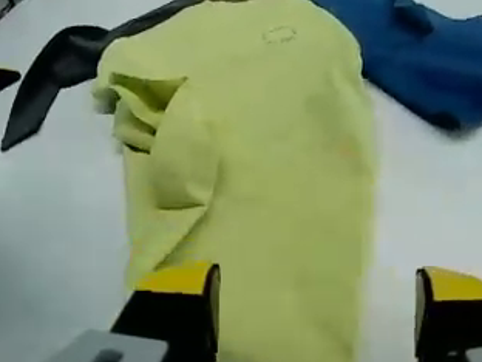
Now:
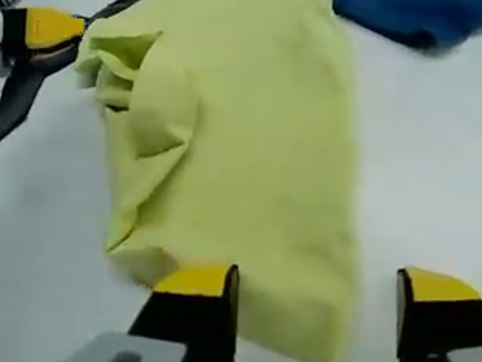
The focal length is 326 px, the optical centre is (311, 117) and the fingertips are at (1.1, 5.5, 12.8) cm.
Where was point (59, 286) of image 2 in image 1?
[71, 318]
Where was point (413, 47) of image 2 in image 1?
[438, 126]
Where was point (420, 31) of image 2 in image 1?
[447, 113]
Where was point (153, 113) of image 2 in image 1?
[175, 173]
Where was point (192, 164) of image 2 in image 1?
[211, 226]
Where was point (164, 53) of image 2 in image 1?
[188, 102]
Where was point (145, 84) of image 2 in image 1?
[168, 141]
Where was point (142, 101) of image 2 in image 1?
[165, 157]
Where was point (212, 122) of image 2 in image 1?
[233, 181]
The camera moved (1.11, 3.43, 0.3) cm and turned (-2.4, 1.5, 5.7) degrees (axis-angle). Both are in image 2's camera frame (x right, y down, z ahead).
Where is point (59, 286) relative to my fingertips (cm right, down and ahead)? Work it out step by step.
Match in image 1: (71, 318)
Lens distortion: too large to triangulate
Depth: about 13.5 cm
Right of the camera: about -15.6 cm
Down from the camera: about 10.5 cm
Offset = (right, down, depth) - fingertips = (-15.6, 10.5, 13.5) - (1.1, 5.5, 12.8) = (-16.7, 5.0, 0.7) cm
Between the fingers? no
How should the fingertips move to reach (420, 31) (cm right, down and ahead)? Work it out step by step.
Match in image 1: (447, 113)
Lens distortion: small
With the camera's turn undone = (447, 113) rotated by (2.4, -1.5, -5.7) degrees = (436, 86)
Parallax in y = 86 - 31 = 55 px
Pixels from centre = 86 - 117 = -31 px
Depth = (focal length * move down - pixels from centre * move ahead) / parallax = (326 * 3.43 - (-31) * 0.3) / 55 = (1118.18 - (-9.3)) / 55 = 1127.48 / 55 = 20.5 cm
Right of the camera: about 7.3 cm
Down from the camera: about -5.7 cm
Offset = (right, down, depth) - fingertips = (7.3, -5.7, 20.5) - (1.1, 5.5, 12.8) = (6.2, -11.2, 7.7) cm
Between the fingers? no
